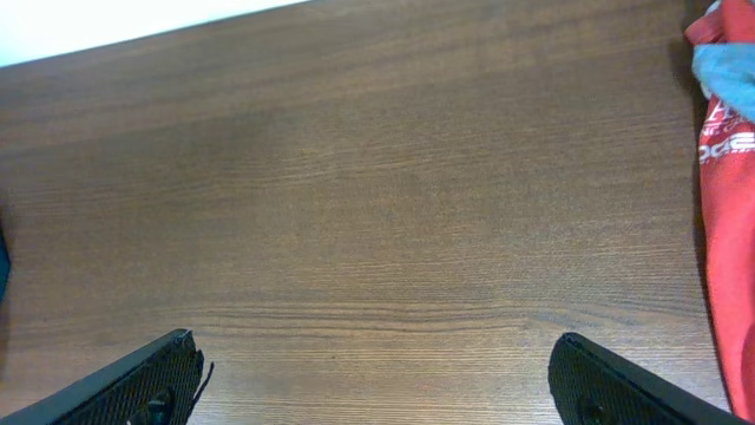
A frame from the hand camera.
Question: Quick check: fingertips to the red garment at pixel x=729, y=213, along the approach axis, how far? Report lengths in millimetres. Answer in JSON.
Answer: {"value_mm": 235}

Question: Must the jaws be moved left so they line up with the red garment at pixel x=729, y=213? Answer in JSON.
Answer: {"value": false}

